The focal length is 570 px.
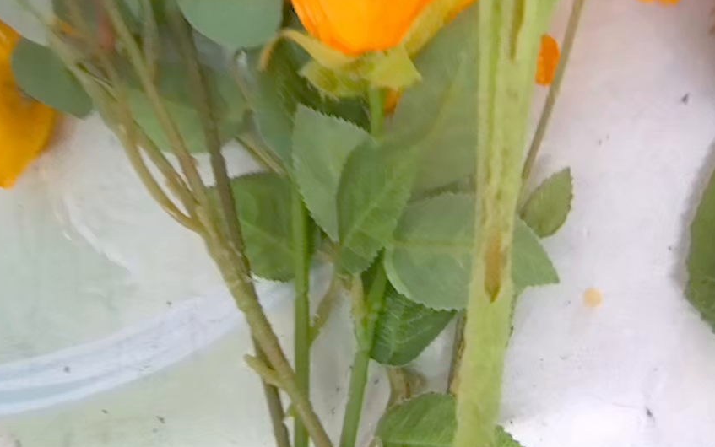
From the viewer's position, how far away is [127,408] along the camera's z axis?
22.2 cm

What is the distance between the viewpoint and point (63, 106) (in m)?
0.224

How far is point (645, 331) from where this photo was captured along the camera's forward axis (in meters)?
0.165

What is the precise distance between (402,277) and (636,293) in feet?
0.249

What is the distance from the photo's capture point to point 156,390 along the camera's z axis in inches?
8.65

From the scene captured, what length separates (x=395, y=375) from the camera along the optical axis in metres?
0.182

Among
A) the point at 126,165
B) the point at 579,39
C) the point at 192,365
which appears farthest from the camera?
the point at 126,165

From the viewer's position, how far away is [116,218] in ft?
0.797

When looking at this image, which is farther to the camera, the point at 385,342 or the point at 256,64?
the point at 256,64

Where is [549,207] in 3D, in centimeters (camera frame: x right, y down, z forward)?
(6.0, -0.5, 17.1)

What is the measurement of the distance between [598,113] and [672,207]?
0.128 ft

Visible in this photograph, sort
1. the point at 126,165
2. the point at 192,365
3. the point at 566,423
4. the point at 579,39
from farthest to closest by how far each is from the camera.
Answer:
1. the point at 126,165
2. the point at 192,365
3. the point at 579,39
4. the point at 566,423

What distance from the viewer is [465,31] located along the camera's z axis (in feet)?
0.599

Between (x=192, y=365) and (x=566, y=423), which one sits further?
(x=192, y=365)

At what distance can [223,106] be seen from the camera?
22.4 cm

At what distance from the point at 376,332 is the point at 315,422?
0.032m

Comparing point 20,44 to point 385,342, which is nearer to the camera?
point 385,342

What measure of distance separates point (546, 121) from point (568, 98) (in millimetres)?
11

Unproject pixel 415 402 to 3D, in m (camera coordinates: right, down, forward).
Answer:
(0.018, 0.052, 0.170)

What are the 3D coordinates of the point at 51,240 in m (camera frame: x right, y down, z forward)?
(-0.115, 0.009, 0.250)

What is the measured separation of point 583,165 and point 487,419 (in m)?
0.127

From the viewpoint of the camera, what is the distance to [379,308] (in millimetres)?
184

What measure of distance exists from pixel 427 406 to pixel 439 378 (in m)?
0.020
